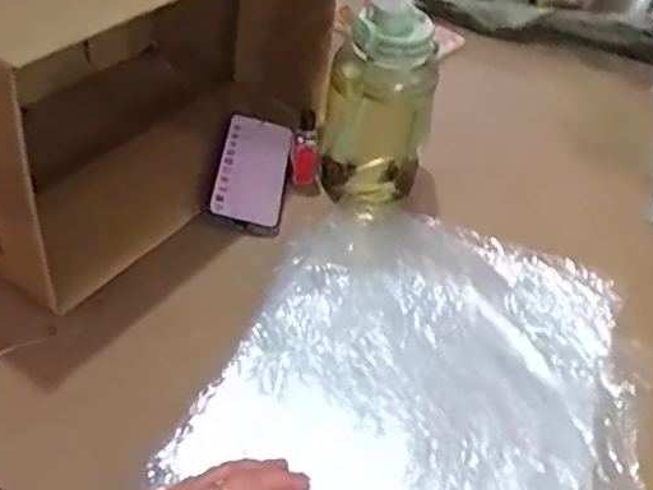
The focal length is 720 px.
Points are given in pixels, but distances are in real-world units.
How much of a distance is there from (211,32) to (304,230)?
10.23 inches

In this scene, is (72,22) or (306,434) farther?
(72,22)

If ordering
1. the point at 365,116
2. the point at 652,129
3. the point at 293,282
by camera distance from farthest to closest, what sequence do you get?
the point at 652,129, the point at 365,116, the point at 293,282

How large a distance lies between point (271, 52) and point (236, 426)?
46.3 centimetres

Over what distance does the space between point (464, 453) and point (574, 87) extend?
26.85 inches

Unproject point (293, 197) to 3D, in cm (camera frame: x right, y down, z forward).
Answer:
(-3.5, -5.2, 78.0)

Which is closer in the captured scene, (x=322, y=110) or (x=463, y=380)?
(x=463, y=380)

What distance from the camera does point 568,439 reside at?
1.958ft

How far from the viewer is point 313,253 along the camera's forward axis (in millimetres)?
723

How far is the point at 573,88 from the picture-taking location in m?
1.070

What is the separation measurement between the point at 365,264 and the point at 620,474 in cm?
29.0

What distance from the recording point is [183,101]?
2.779 feet

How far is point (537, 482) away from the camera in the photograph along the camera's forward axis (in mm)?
571

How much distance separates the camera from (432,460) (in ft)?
1.894

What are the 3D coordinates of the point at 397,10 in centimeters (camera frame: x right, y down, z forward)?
(6.9, -22.7, 69.5)

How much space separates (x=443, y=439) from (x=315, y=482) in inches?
4.40

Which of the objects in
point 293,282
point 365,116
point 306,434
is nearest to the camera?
point 306,434

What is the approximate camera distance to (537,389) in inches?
24.94

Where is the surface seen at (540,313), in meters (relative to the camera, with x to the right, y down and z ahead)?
(0.207, 0.066, 0.704)

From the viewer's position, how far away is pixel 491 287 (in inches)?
28.58

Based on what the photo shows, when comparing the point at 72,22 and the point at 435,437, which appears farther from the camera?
the point at 72,22

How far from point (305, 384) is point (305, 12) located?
1.426ft

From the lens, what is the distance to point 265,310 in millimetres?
661
